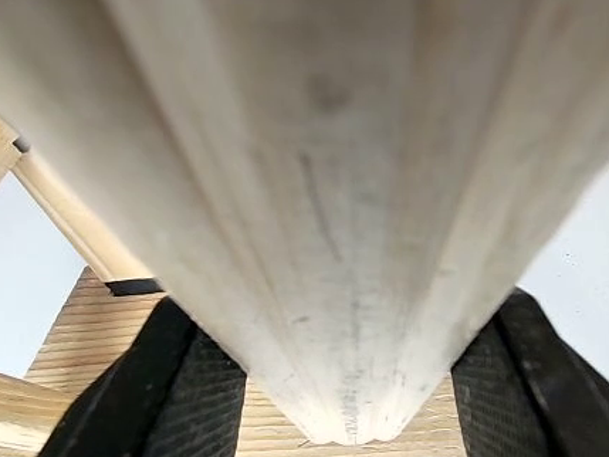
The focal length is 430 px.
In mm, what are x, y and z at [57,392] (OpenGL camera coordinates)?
(-102, -68, -183)

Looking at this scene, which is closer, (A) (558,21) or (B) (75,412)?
(A) (558,21)

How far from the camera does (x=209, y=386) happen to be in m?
0.068

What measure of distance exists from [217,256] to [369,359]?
31mm

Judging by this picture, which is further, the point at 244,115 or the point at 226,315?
the point at 226,315

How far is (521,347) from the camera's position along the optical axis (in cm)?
6.0

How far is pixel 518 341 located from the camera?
0.061m

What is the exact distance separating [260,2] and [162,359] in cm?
4.9

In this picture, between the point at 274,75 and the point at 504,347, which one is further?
the point at 504,347

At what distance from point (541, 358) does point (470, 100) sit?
0.041m

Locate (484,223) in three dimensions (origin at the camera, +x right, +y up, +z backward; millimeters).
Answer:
(21, 1, -49)

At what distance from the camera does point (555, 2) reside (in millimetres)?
33

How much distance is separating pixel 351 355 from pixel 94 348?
0.195 m

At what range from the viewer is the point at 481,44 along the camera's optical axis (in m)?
0.035

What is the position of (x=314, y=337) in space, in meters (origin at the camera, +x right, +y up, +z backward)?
(0.002, -0.016, -0.063)

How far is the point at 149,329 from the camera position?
0.068 m

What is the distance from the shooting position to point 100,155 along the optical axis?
44mm

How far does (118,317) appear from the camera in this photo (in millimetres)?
236

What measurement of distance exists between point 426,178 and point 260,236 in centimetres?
2.0

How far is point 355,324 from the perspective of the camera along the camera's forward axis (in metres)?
0.061
